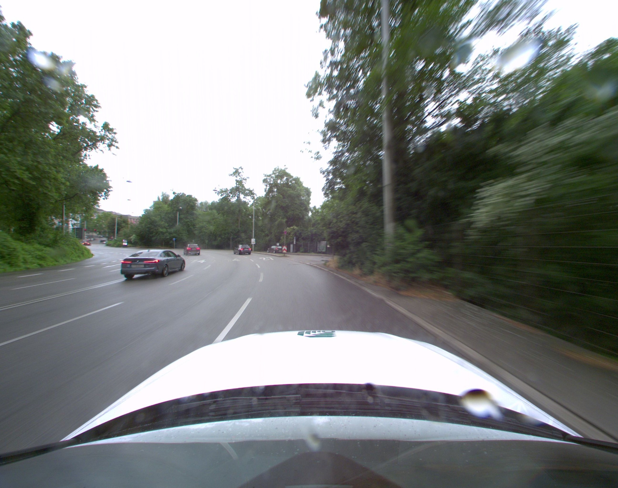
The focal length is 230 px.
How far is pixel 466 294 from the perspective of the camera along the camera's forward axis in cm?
583

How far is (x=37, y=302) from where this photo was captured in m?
7.06

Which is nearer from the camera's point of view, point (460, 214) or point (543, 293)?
point (543, 293)

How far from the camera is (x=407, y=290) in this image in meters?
6.68

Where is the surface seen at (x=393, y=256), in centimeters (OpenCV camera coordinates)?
(259, 44, 742)

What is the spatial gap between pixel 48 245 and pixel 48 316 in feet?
92.5

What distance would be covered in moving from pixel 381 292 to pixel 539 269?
337cm

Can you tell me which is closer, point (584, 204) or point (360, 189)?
point (584, 204)

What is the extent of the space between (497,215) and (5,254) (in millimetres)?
29256

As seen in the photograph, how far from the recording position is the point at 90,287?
9.39 m

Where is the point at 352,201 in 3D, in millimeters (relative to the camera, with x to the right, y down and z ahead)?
(2274, -2364, 13379)

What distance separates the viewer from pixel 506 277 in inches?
241

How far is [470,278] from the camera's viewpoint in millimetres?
6077

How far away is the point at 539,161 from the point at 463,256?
10.4 feet

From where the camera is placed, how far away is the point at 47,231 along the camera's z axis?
26.0m

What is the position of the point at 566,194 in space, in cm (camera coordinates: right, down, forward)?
(405, -76, 370)

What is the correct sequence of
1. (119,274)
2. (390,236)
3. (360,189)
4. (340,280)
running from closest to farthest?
(390,236)
(340,280)
(119,274)
(360,189)

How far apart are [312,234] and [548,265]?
3763cm

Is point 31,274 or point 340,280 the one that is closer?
point 340,280

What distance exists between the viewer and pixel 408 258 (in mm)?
6787

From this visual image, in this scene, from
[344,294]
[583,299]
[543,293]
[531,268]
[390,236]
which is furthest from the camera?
[390,236]

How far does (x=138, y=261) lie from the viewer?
1035cm

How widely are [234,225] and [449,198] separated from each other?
69116 mm
